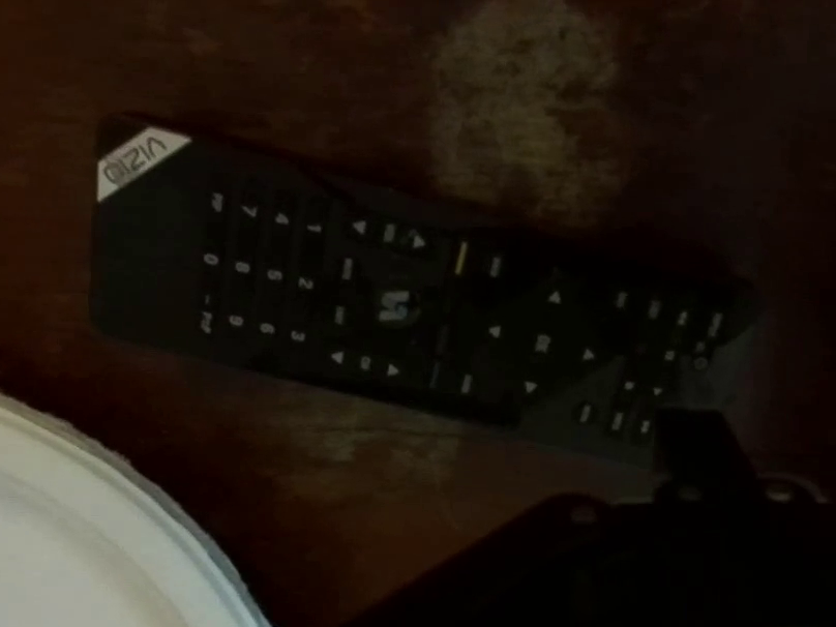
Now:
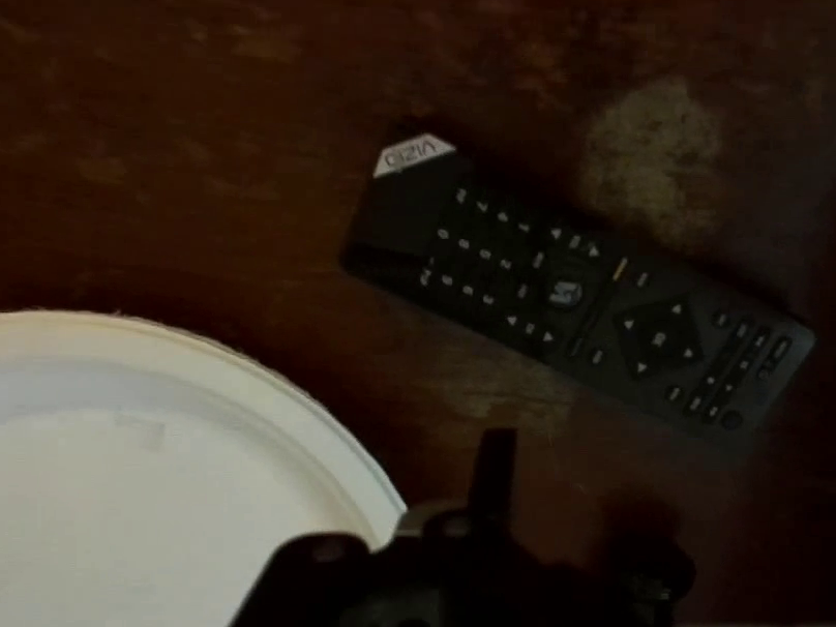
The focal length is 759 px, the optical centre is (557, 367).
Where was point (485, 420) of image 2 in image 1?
[350, 464]
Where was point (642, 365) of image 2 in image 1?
[530, 384]
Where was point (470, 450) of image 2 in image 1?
[337, 505]
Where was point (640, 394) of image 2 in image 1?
[537, 419]
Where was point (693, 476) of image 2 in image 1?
hidden
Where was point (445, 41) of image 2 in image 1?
out of view
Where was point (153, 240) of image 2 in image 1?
out of view
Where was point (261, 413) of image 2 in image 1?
[18, 473]
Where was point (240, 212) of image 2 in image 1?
out of view
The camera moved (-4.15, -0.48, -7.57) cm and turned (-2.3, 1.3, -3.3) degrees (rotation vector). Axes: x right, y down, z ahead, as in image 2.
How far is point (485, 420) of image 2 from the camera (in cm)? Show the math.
Same point in image 1: (350, 464)
Lens distortion: small
With the camera's turn undone = (350, 464) rotated by (2.3, -1.3, 3.3) degrees = (328, 421)
Parallax in x = 328 - 485 = -157 px
Pixels from centre = 328 - 557 = -229 px
Depth = (focal length * move right - pixels from centre * move ahead) / parallax = (759 * (-4.15) - (-229) * (-7.57)) / (-157) = (-3149.85 - 1733.53) / (-157) = -4883.38 / (-157) = 31.1 cm
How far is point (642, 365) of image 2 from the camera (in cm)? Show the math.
Same point in image 1: (530, 384)
Lens distortion: small
With the camera's turn undone = (530, 384) rotated by (2.3, -1.3, 3.3) degrees = (513, 351)
Parallax in x = 513 - 642 = -129 px
Pixels from centre = 513 - 557 = -44 px
Depth = (focal length * move right - pixels from centre * move ahead) / parallax = (759 * (-4.15) - (-44) * (-7.57)) / (-129) = (-3149.85 - 333.08) / (-129) = -3482.93 / (-129) = 27.0 cm
